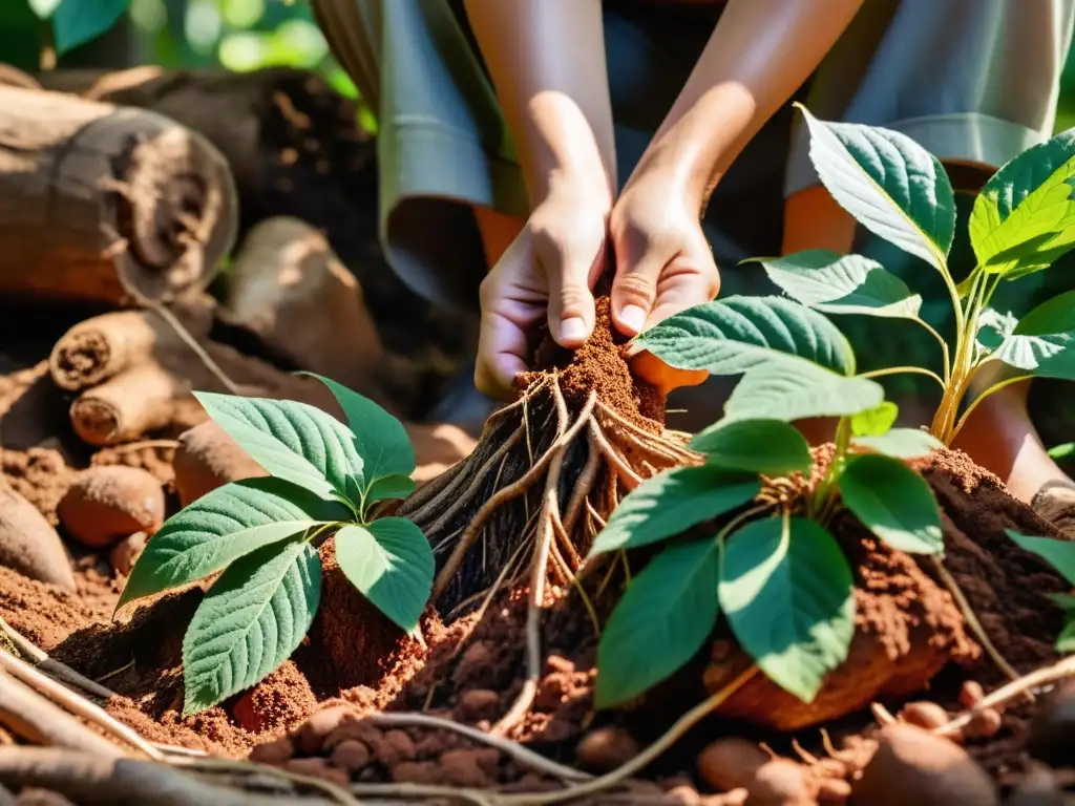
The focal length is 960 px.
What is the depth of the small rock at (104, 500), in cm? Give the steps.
Edge pixels: (56, 507), (165, 507)
Real span ~ 15.9 cm
Span in pixels = 165 - 56 = 109 px
Distance = focal length * real span / span in pixels = 960 * 15.9 / 109 = 140.0 cm
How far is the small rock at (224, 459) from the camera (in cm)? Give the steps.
Edge pixels: (182, 506), (267, 473)
Real span ~ 13.2 cm
Span in pixels = sqrt((267 - 182)**2 + (506 - 473)**2) = 91 px
Distance = focal length * real span / span in pixels = 960 * 13.2 / 91 = 139.3 cm
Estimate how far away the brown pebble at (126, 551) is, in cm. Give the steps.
Edge pixels: (140, 531), (116, 572)
Real span ~ 6.9 cm
Span in pixels = sqrt((140 - 116)**2 + (572 - 531)**2) = 48 px
Distance = focal length * real span / span in pixels = 960 * 6.9 / 48 = 138.0 cm
